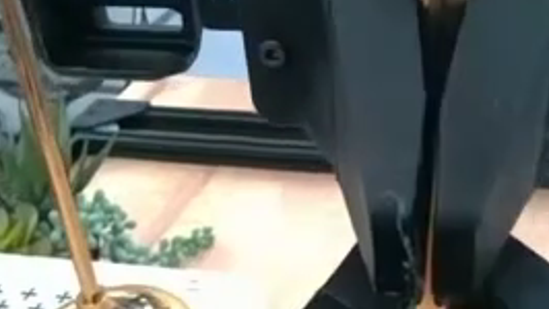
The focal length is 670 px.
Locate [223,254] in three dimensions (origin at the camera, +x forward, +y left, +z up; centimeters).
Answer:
(51.8, 3.6, -7.5)

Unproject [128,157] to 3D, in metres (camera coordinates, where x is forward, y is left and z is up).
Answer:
(0.649, 0.133, -0.002)

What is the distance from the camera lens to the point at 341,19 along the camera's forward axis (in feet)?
0.256

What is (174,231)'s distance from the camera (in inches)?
21.57

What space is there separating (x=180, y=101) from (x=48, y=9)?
568mm

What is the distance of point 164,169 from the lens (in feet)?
2.058

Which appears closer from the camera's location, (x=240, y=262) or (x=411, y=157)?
(x=411, y=157)

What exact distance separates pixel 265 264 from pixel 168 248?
7.7 centimetres

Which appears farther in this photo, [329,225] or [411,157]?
[329,225]

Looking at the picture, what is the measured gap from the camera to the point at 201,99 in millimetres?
717

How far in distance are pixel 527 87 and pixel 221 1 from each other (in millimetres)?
94

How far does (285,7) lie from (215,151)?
1.676 ft

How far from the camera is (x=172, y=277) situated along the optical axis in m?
0.298

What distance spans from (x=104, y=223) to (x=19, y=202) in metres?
0.054

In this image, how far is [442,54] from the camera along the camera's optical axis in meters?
0.077

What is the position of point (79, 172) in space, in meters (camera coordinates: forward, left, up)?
(0.476, 0.131, -0.011)

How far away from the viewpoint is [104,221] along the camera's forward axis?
0.467 metres

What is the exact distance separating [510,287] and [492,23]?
3.0 centimetres

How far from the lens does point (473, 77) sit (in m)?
0.070

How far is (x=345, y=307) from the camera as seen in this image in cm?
7.2
